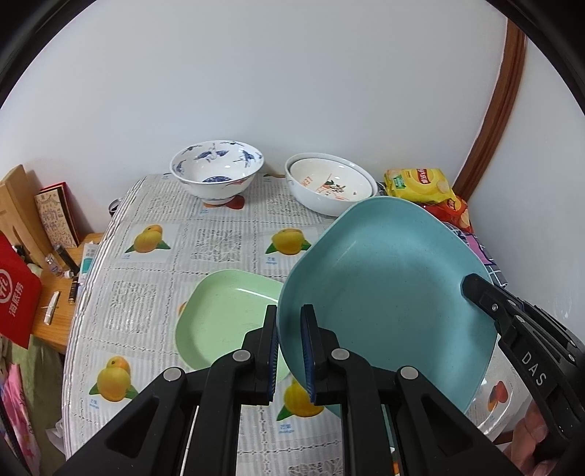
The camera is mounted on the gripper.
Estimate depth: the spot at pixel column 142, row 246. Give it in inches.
Roughly 12.6 inches.
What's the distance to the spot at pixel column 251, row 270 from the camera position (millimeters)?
Roughly 330 millimeters.
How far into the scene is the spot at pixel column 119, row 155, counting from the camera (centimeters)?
Roughly 40.0 centimeters.
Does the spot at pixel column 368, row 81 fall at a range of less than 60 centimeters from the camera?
Yes.
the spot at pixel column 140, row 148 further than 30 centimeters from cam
Yes.
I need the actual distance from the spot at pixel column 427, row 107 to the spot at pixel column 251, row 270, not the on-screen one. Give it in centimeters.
Roughly 59.2 centimeters.
